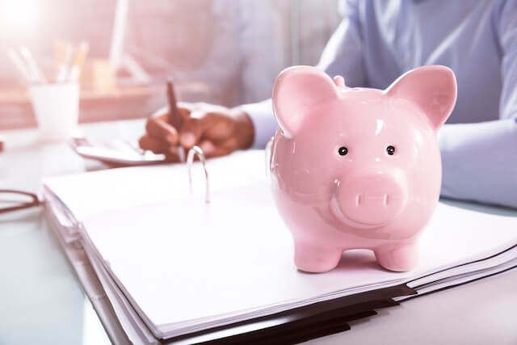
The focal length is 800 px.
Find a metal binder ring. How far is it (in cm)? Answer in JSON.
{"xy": [189, 167], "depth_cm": 72.6}
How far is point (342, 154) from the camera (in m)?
0.547
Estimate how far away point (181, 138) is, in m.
0.872
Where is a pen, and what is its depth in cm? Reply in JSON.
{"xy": [174, 115], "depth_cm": 90.9}
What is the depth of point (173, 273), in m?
0.578
